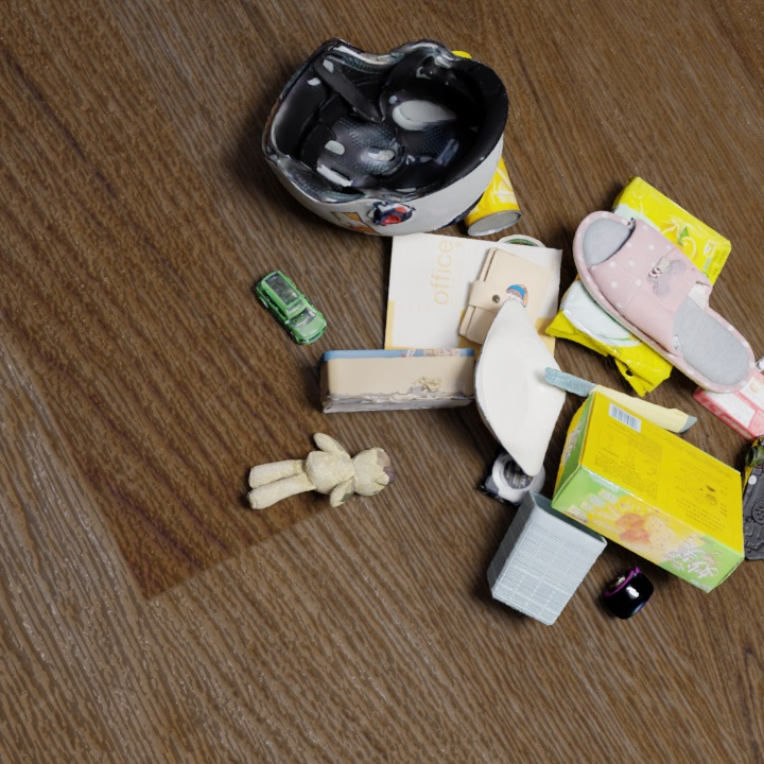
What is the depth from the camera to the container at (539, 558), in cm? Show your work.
Opposite edges: (567, 517), (507, 606)
Real size across the view ~ 11.7 cm
Size in pixels = sqrt((567 - 507)**2 + (606 - 517)**2) = 107 px
Focal length ~ 970 px
Distance = focal length * real size / size in pixels = 970 * 11.7 / 107 = 106.1 cm
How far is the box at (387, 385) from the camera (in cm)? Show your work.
Opposite edges: (318, 382), (473, 376)
Real size across the view ~ 17.1 cm
Size in pixels = sqrt((473 - 318)**2 + (382 - 376)**2) = 155 px
Distance = focal length * real size / size in pixels = 970 * 17.1 / 155 = 107.0 cm
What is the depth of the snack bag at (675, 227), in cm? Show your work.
Opposite edges: (684, 209), (603, 356)
Real size across the view ~ 20.7 cm
Size in pixels = sqrt((684 - 603)**2 + (356 - 209)**2) = 168 px
Distance = focal length * real size / size in pixels = 970 * 20.7 / 168 = 119.5 cm
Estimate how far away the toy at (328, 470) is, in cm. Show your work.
Opposite edges: (247, 479), (393, 475)
Real size across the view ~ 15.7 cm
Size in pixels = sqrt((393 - 247)**2 + (479 - 475)**2) = 146 px
Distance = focal length * real size / size in pixels = 970 * 15.7 / 146 = 104.3 cm
